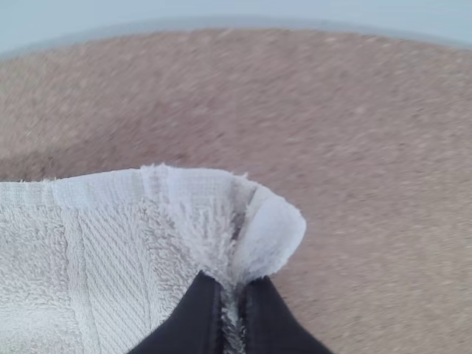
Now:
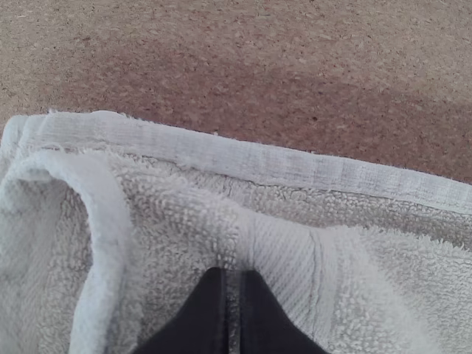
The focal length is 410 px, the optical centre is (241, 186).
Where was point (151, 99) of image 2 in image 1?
out of view
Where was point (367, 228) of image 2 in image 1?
out of view
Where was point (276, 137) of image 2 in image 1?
out of view
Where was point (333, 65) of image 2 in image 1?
out of view
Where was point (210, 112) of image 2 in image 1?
out of view
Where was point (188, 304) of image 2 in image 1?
on the gripper
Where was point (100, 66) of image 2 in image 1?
out of view
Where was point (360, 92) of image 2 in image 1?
out of view
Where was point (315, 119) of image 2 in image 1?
out of view
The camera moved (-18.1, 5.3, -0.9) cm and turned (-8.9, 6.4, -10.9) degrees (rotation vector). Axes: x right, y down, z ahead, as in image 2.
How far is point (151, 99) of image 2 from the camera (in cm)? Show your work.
Same point in image 1: out of view, so can't triangulate
Depth by eye ≈ 12.5 cm
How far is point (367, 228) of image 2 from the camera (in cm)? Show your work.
Same point in image 1: out of view, so can't triangulate
Depth by eye ≈ 11.9 cm
